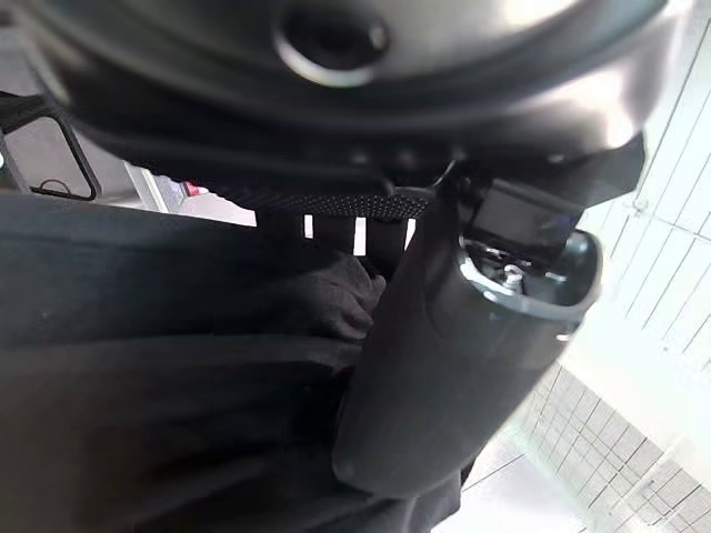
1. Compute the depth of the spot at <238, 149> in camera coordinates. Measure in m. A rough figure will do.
0.06
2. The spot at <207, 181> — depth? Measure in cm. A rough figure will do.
7
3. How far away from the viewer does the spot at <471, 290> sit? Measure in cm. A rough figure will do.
7
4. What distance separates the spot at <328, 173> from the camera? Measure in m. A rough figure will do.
0.07
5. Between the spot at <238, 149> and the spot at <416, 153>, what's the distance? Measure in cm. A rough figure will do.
3
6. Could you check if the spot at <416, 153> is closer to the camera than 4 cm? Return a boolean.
False
